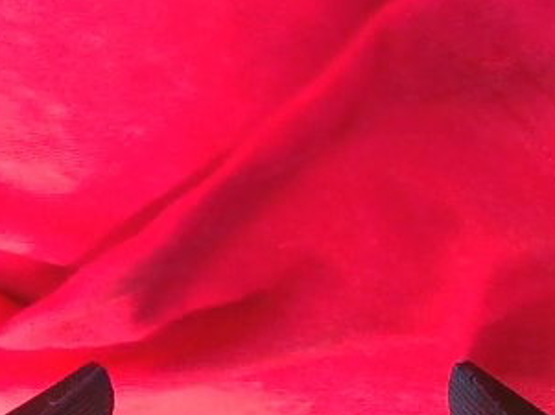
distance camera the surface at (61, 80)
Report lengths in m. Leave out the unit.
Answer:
0.133
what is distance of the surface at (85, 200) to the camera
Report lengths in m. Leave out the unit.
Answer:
0.151
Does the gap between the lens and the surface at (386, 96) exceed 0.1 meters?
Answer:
Yep.
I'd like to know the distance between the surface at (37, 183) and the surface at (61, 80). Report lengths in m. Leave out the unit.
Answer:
0.027
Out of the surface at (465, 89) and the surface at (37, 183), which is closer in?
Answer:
surface at (465, 89)
